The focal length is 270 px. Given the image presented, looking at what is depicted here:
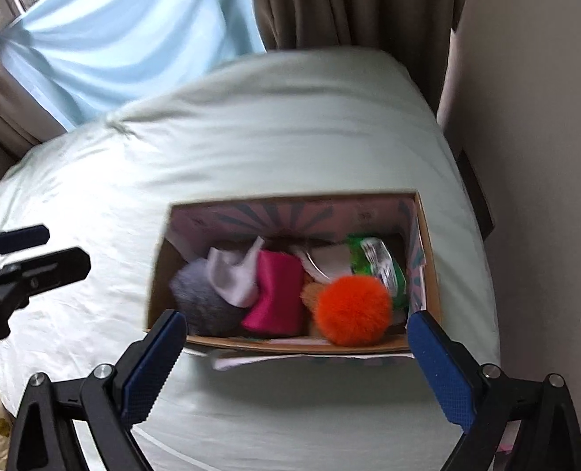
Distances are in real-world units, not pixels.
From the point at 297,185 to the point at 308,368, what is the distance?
10.75 inches

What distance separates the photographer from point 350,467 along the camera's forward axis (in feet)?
0.76

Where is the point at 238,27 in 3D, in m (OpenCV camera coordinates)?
(-0.178, -0.711, 0.713)

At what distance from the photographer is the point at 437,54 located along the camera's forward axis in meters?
0.53

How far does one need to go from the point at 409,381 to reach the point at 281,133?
17.94 inches

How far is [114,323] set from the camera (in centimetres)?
38.6

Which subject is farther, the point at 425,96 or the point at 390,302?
the point at 425,96

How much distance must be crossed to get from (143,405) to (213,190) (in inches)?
16.66

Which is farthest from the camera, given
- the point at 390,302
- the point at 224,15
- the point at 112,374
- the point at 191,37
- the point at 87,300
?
the point at 191,37

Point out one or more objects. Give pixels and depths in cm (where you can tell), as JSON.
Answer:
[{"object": "wall", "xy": [559, 157]}, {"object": "box", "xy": [290, 344], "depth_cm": 24.8}, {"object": "pale bed", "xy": [294, 135], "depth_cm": 47.8}]

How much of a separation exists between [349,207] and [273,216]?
0.307 feet

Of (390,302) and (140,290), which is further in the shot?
(140,290)

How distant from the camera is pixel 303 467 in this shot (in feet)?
0.79

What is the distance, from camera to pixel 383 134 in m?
0.44

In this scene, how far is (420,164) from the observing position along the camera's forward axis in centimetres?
39.9

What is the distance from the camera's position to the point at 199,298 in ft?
0.95

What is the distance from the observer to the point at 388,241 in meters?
0.34

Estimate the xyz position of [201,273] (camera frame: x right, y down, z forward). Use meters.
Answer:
(-0.106, 0.045, 0.310)
